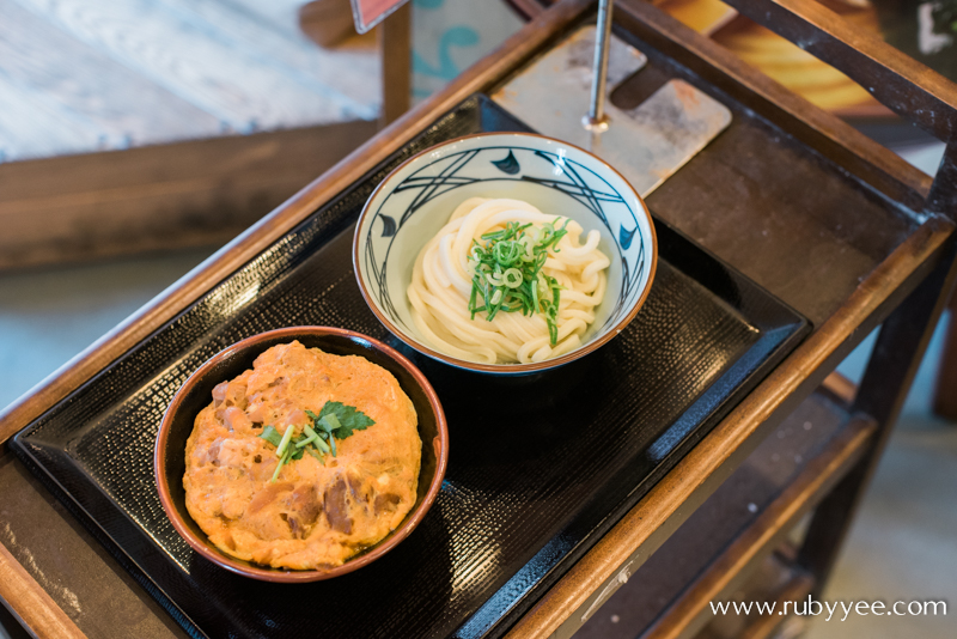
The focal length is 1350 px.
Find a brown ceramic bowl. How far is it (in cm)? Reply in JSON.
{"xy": [242, 363], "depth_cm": 74.6}
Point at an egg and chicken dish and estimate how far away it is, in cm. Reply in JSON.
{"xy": [293, 480], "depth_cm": 70.3}
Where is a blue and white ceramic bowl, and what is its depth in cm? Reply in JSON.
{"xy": [501, 178], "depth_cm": 83.1}
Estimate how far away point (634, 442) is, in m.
0.771
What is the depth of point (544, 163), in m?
0.821
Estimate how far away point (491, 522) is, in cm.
74.4
